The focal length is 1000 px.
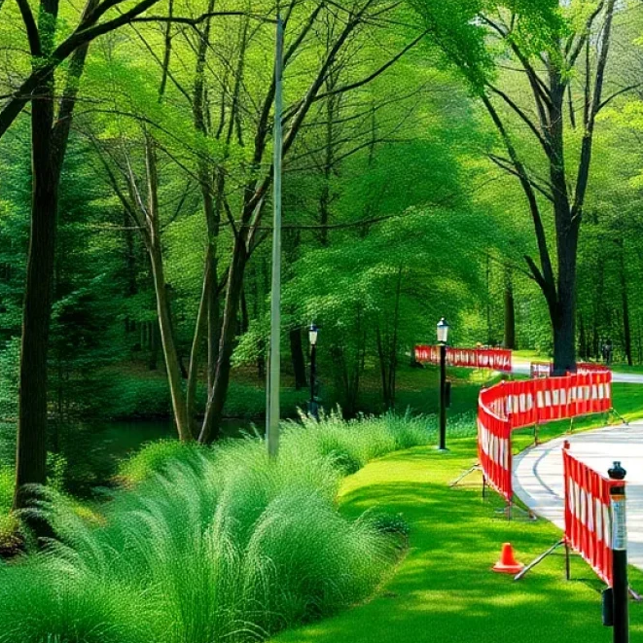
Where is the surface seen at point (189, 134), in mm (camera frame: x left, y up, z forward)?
(2362, 3345, 18203)

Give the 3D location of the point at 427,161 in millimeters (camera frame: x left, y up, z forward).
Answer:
(-3477, 5220, 32771)

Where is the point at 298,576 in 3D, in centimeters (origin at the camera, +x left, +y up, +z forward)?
(22, -241, 947)

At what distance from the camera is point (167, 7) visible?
75.2ft

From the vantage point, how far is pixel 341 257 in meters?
30.8

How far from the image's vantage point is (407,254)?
2971 centimetres

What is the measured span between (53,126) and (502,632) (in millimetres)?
11197

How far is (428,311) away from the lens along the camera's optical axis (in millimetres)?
34232

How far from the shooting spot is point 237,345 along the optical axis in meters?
33.0

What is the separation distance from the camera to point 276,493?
12358mm

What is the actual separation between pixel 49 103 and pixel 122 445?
20049 millimetres

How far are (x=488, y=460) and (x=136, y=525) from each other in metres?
5.42

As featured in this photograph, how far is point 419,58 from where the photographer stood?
2673 cm

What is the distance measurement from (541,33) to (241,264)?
1155 centimetres

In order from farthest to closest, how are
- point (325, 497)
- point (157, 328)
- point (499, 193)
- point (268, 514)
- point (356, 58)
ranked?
point (157, 328) > point (499, 193) > point (356, 58) > point (325, 497) > point (268, 514)

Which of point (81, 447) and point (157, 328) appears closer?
point (81, 447)

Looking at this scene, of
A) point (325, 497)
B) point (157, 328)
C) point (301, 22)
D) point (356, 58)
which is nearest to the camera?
point (325, 497)

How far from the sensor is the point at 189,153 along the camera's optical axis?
1984 centimetres

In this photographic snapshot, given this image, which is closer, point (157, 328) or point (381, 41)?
point (381, 41)

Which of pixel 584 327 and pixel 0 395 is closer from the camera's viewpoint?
pixel 0 395

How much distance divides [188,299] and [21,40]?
25.6m

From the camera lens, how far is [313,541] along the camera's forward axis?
973cm

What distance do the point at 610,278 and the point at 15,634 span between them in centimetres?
5149
